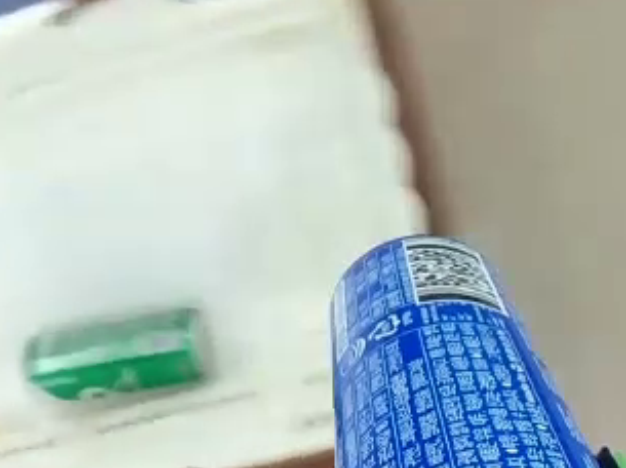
Q: Please give distance of the spot at x=473, y=232 from the spot at x=1, y=464.
A: 8.8 in
B: 14.7 in
A: B
Q: Work out whether the spot at x=284, y=448 or the spot at x=473, y=232 is the more distant one.
A: the spot at x=284, y=448
B: the spot at x=473, y=232
A: B
Q: Can you measure the spot at x=585, y=179 to the spot at x=567, y=185?
A: 0.6 in
